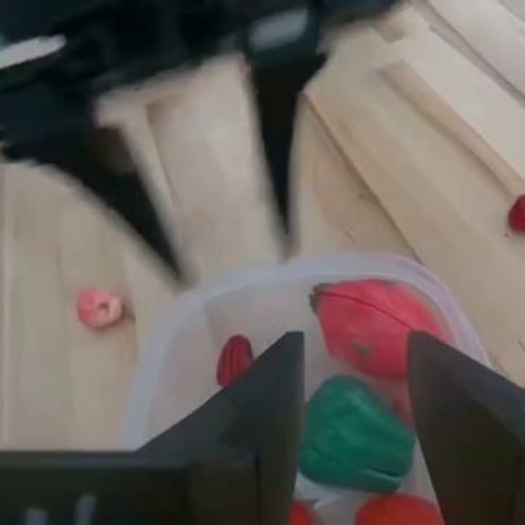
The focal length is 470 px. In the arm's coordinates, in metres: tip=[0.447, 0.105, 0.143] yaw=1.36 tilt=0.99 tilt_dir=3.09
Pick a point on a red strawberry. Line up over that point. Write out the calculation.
Red strawberry: pixel (231, 359)
Spot straight below the gripper: (404, 461)
Error right in the picture ~ -0.088 m
Error up in the picture ~ 0.058 m
Picture right, in the arm's axes = (cos(yaw), sin(yaw)) = (cos(1.36), sin(1.36)) = (0.209, 0.978)
Picture up, in the arm's axes = (-sin(yaw), cos(yaw)) = (-0.978, 0.209)
Move = error right * picture right + error up * picture up = -0.088 * (0.209, 0.978) + 0.058 * (-0.978, 0.209) = (-0.075, -0.074) m
Goal = tip + move = (0.447, 0.105) + (-0.075, -0.074) = (0.372, 0.031) m
Length of the move = sqrt((-0.075)**2 + (-0.074)**2) = 0.105 m
Lined up already (within 0.02 m)? 0.105 >= 0.02, so no
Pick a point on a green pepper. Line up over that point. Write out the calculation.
Green pepper: pixel (358, 442)
Spot straight below the gripper: (404, 461)
Error right in the picture ~ -0.018 m
Error up in the picture ~ 0.005 m
Picture right, in the arm's axes = (cos(yaw), sin(yaw)) = (cos(1.36), sin(1.36)) = (0.209, 0.978)
Picture up, in the arm's axes = (-sin(yaw), cos(yaw)) = (-0.978, 0.209)
Move = error right * picture right + error up * picture up = -0.018 * (0.209, 0.978) + 0.005 * (-0.978, 0.209) = (-0.009, -0.017) m
Goal = tip + move = (0.447, 0.105) + (-0.009, -0.017) = (0.438, 0.088) m
Length of the move = sqrt((-0.009)**2 + (-0.017)**2) = 0.019 m
Lined up already (within 0.02 m)? 0.019 < 0.02, so yes
